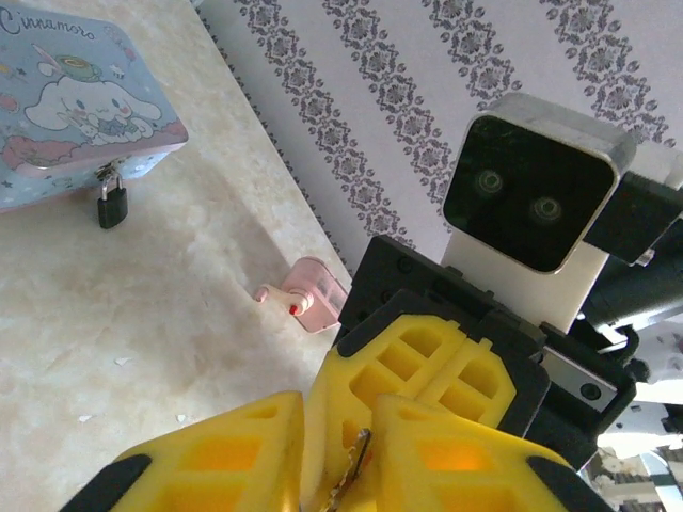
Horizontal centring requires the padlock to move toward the right.
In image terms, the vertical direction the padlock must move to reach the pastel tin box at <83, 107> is up.
